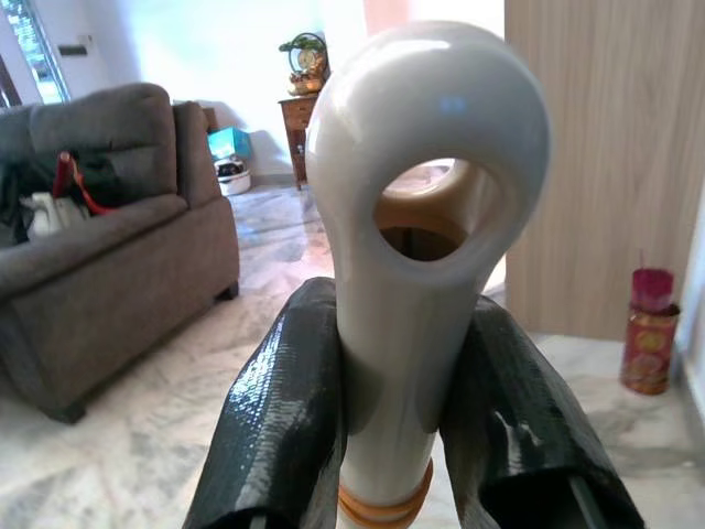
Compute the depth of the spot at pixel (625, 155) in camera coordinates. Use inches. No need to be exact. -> About 41 in
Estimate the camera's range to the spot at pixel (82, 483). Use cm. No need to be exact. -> About 112 cm
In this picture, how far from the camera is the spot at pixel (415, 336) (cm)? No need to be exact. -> About 7 cm
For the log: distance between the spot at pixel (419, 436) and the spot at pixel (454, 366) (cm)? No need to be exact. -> About 2 cm
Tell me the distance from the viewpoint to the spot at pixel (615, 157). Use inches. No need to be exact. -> About 42 in
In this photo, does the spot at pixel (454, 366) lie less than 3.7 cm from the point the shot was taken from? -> Nope
